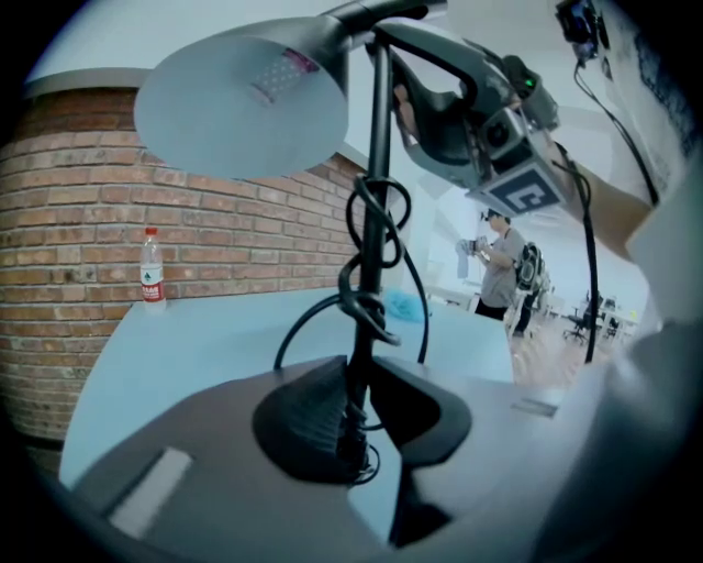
Could you estimate how far the surface at (x=233, y=203) is from the camera?
A: 9 inches B: 19 inches C: 4 inches D: 40 inches
=> B
Using depth, how far is the thin stem @ (x=371, y=242) from the surface at (x=286, y=191)?
A: 26 inches B: 12 inches
=> A
Let me know the depth of the thin stem @ (x=371, y=242).
A: 8 inches B: 1 inch C: 2 inches D: 4 inches
=> D
Which is nearer in depth, the surface at (x=454, y=167) or the surface at (x=286, y=191)?
A: the surface at (x=286, y=191) B: the surface at (x=454, y=167)
=> B
